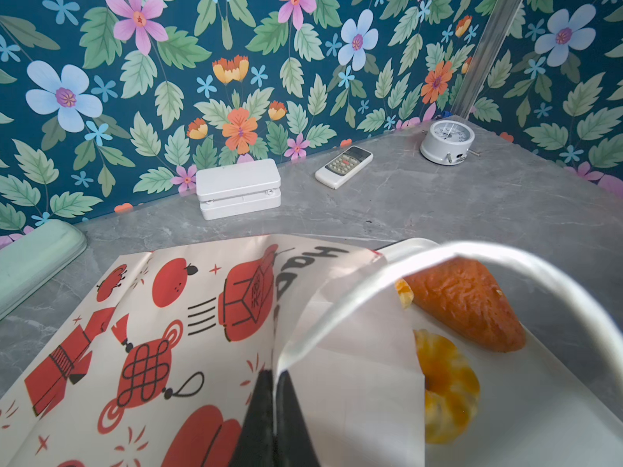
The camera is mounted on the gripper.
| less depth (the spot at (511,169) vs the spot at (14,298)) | The spot at (14,298). |
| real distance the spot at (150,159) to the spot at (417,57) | 59 centimeters. |
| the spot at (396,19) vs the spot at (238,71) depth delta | 9 centimeters. |
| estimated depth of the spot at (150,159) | 44 centimeters. |
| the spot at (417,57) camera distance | 61 centimeters. |
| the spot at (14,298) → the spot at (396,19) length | 76 centimeters. |
